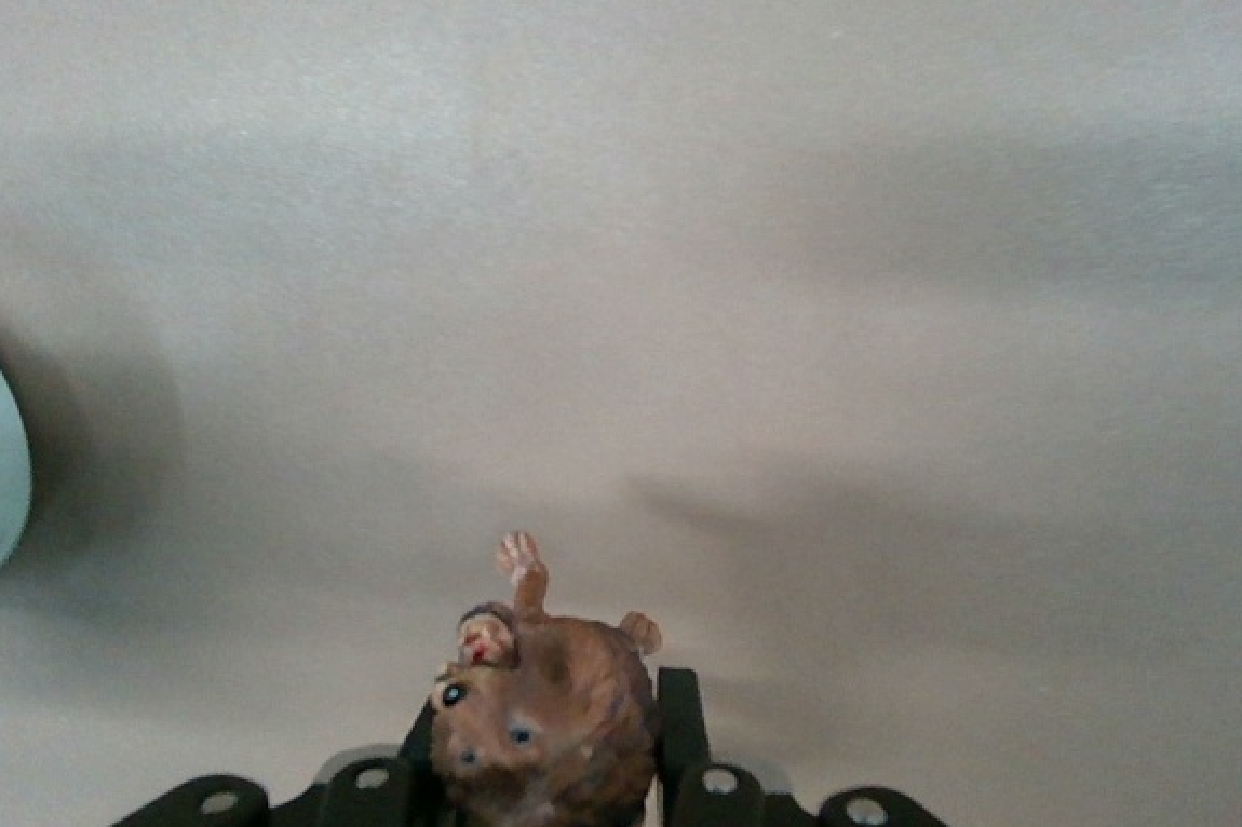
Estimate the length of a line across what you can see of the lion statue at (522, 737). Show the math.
Actual size: about 3.2 cm
Endpoints: (432, 735), (654, 740)
Size in the image = sqrt((654 - 432)^2 + (740 - 735)^2) = 222 px
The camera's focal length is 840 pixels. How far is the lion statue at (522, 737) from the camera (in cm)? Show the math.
Depth = focal length * actual size / size in the image = 840 * 3.2 / 222 = 12.1 cm
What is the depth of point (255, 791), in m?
0.11
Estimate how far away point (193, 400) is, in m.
0.24
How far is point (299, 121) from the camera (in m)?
0.21
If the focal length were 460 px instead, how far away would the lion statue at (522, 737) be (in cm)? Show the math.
Depth = focal length * actual size / size in the image = 460 * 3.2 / 222 = 6.6 cm
